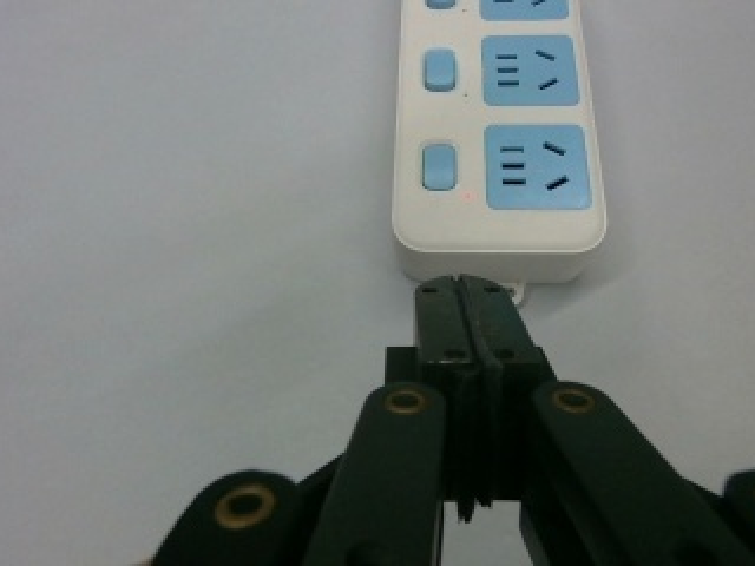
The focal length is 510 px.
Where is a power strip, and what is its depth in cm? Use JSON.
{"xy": [496, 203], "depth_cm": 16.9}
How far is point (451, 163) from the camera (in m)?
0.18
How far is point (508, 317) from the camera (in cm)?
9.8
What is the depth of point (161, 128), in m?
0.22
